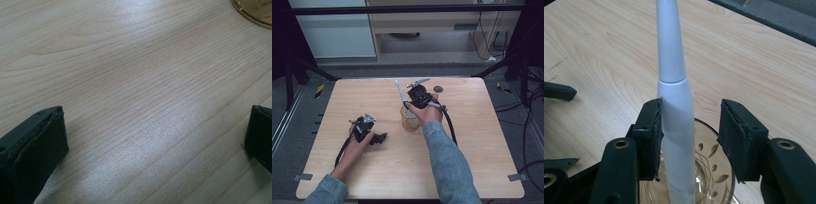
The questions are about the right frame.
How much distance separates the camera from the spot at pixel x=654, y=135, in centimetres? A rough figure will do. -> The distance from the camera to the spot at pixel x=654, y=135 is 7 centimetres.
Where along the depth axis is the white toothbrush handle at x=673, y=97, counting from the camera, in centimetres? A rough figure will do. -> Measured from the camera, the white toothbrush handle at x=673, y=97 is 9 centimetres away.
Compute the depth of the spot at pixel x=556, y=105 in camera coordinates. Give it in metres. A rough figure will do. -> In camera coordinates, the spot at pixel x=556, y=105 has a depth of 0.25 metres.
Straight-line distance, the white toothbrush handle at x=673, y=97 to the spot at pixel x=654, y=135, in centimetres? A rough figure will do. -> Measured in 3D, the distance from the white toothbrush handle at x=673, y=97 to the spot at pixel x=654, y=135 is 2 centimetres.
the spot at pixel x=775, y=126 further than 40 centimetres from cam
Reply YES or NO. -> NO
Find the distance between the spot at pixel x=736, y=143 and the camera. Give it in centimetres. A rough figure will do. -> Measured from the camera, the spot at pixel x=736, y=143 is 8 centimetres away.
